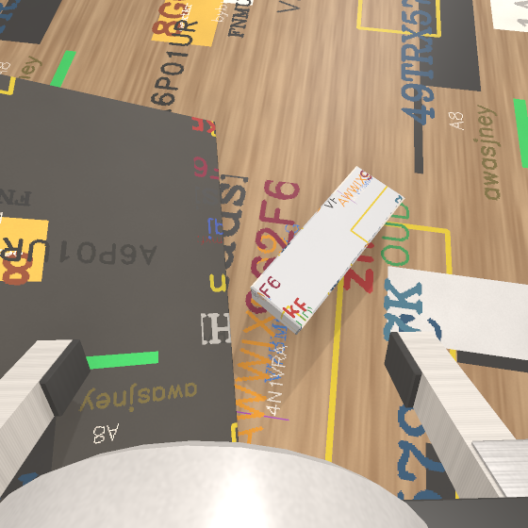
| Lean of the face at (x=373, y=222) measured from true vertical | 90 degrees |
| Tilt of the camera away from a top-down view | 19 degrees |
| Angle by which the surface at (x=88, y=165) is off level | 24 degrees |
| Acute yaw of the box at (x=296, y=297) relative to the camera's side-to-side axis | 50 degrees |
